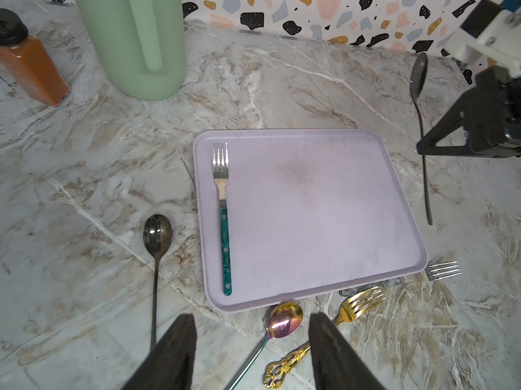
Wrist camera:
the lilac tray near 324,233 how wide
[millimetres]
271 millimetres

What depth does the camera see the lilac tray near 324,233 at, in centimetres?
36.9 centimetres

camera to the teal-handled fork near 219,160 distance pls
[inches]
14.5 inches

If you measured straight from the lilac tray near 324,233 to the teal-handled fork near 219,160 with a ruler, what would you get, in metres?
0.205 metres

